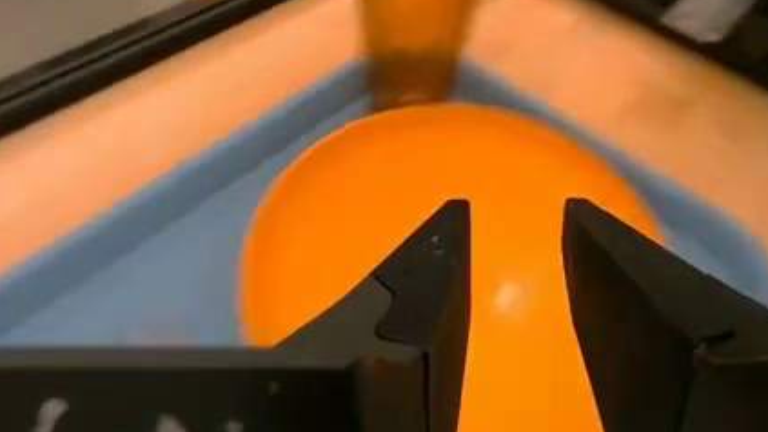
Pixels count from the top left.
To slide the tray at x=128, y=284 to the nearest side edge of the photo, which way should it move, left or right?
Left.
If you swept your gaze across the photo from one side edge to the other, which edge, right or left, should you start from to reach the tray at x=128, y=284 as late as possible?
Right.
